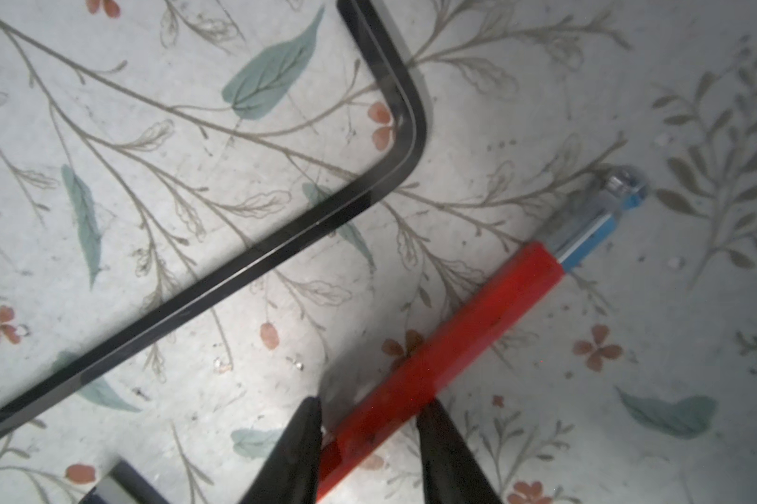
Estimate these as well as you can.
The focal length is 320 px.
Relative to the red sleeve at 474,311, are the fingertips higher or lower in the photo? lower
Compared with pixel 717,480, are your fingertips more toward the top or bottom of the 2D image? top
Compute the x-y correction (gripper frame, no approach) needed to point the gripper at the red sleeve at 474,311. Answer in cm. 2.9 cm to the right, then 3.1 cm up
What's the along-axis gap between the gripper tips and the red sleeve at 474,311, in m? 0.006 m
